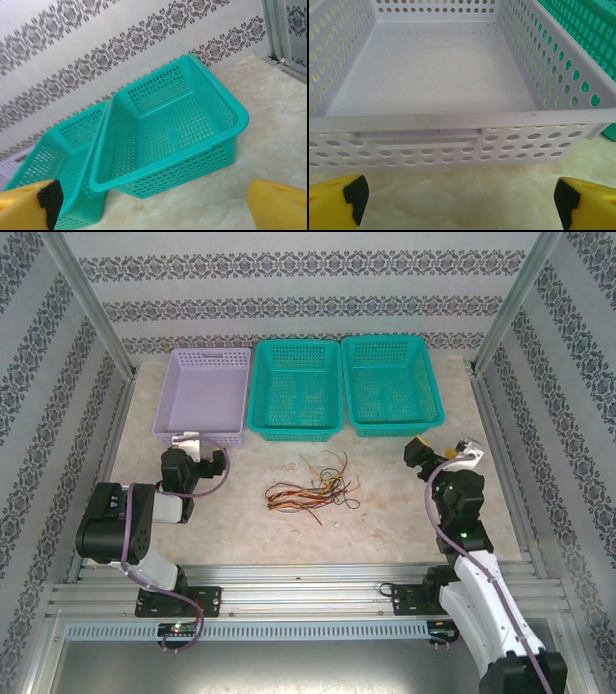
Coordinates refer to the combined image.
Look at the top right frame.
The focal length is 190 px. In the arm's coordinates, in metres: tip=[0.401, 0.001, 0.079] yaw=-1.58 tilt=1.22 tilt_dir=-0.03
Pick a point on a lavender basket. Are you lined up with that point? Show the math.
Lavender basket: at (452, 120)
Going straight down, the gripper lands at: (456, 221)
Error right in the picture ≈ -0.005 m
Error up in the picture ≈ 0.028 m
Picture right, in the arm's axes = (cos(yaw), sin(yaw)) = (cos(-1.58), sin(-1.58)) = (-0.009, -1.000)
Picture up, in the arm's axes = (-sin(yaw), cos(yaw)) = (1.000, -0.009)
Move = error right · picture right + error up · picture up = -0.005 · (-0.009, -1.000) + 0.028 · (1.000, -0.009) = (0.028, 0.005) m
New position = tip + move = (0.401, 0.001) + (0.028, 0.005) = (0.429, 0.006) m
Distance to move = √(0.028² + 0.005²) = 0.028 m
Lined up (within 0.02 m)? 0.028 ≥ 0.02, so no
